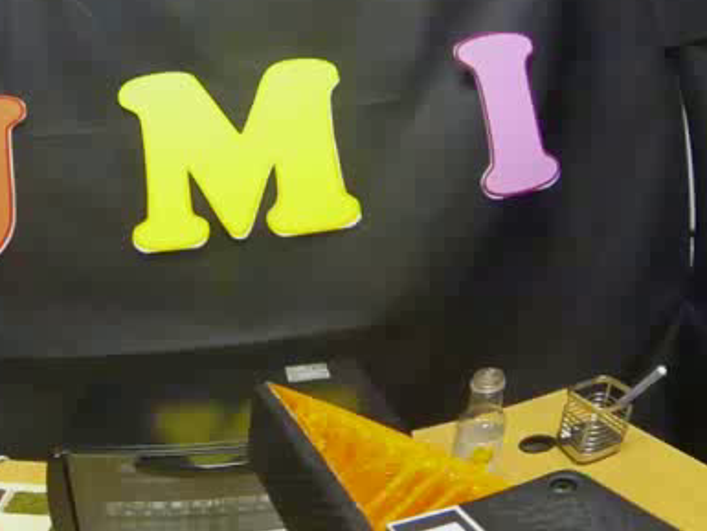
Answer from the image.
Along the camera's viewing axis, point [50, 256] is 0.769 m out.
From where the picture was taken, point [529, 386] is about 0.999 m away.
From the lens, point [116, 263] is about 0.799 m away.
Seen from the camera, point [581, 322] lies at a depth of 1.008 m.
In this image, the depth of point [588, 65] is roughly 0.927 m.
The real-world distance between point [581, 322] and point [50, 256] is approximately 0.898 m.
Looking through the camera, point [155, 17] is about 0.781 m away.
